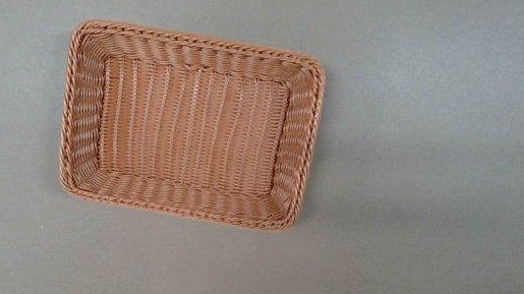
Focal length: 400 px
### Estimate the basket's real width, not how big it looks in the image. Tell me briefly.
Close to 9.6 inches.

### Tell me the distance from the camera to the basket. Tell me briefly.
Maybe 23.4 inches.

